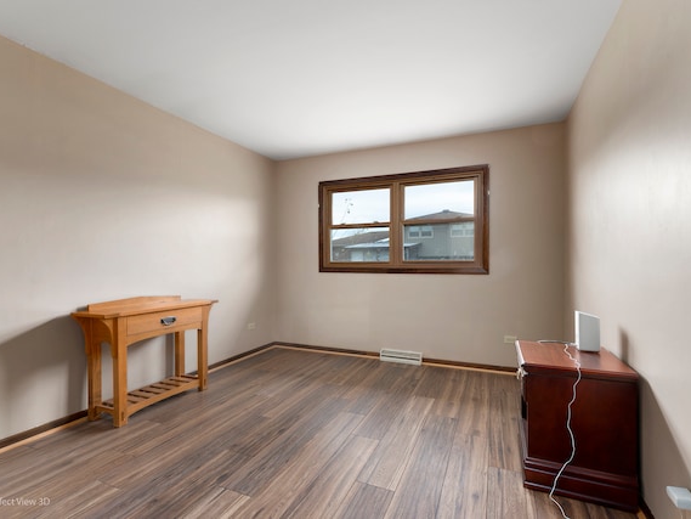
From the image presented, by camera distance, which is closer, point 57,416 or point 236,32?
point 236,32

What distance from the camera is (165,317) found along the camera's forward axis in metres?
2.71

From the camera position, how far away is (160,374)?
3121mm

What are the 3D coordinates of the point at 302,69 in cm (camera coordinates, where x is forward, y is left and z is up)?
(240, 31, 140)

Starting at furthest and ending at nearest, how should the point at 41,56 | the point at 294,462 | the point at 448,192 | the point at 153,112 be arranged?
the point at 448,192, the point at 153,112, the point at 41,56, the point at 294,462

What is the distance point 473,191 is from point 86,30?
347 centimetres

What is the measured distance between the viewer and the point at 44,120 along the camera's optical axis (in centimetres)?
233

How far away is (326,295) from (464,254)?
1.84 metres

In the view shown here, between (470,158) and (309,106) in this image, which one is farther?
(470,158)

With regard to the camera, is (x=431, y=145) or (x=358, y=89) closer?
(x=358, y=89)

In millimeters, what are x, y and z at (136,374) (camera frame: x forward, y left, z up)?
(2902, 1822, -1009)

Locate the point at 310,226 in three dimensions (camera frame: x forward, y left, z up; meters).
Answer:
(4.45, 0.47, 0.45)

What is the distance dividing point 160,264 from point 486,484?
3080 mm

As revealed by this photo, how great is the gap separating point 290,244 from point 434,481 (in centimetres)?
340

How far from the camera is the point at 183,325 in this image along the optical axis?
9.45 ft

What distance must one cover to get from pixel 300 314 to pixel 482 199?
8.99 feet

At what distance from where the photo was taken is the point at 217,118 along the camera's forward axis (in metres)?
3.27

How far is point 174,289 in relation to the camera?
3.22 m

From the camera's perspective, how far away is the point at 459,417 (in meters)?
2.46

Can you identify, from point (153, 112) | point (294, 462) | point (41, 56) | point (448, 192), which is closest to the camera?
point (294, 462)

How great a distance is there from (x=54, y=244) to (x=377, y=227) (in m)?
3.04

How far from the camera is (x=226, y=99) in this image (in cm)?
287

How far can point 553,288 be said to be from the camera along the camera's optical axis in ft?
10.6
